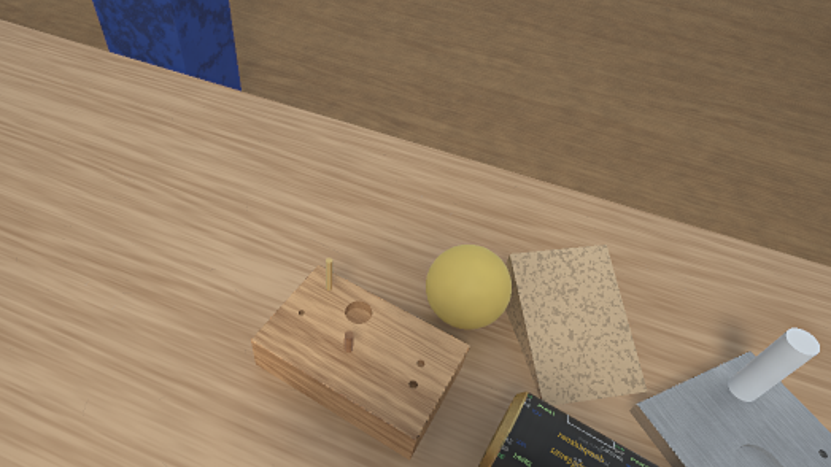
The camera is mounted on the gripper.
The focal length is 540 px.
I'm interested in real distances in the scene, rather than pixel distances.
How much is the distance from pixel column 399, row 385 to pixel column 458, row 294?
About 6.8 centimeters.
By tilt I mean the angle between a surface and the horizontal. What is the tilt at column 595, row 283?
About 22 degrees.
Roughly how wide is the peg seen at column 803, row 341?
About 1.8 centimeters.
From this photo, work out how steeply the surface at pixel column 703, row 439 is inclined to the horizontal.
About 0 degrees.
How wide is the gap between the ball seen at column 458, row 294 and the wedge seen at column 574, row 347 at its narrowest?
About 0.5 centimeters.
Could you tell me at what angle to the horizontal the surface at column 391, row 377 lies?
About 0 degrees.
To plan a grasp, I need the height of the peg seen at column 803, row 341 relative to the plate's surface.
About 5.8 centimeters.
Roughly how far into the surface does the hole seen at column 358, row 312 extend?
About 0.8 centimeters.
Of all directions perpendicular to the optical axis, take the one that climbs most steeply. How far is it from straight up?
About 47 degrees.
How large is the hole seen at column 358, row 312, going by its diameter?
About 1.7 centimeters.
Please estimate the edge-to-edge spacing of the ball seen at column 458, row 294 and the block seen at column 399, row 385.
About 1.3 centimeters.
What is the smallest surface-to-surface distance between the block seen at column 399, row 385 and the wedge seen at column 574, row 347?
About 4.5 centimeters.
